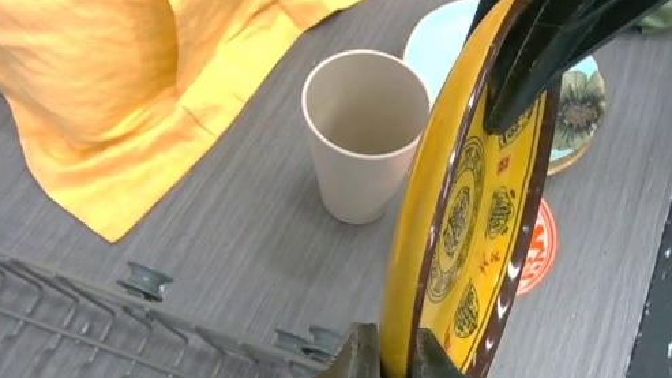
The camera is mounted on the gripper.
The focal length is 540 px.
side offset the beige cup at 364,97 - Left 0.023m.
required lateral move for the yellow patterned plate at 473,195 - Right.
